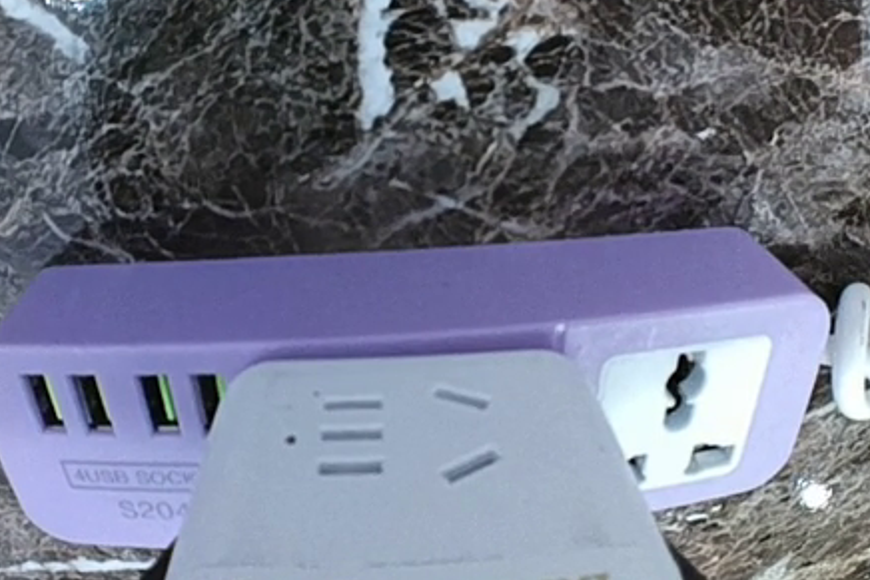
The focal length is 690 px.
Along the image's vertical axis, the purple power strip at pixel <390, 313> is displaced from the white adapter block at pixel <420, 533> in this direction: up.
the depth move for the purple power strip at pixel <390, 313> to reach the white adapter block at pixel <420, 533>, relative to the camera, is closer
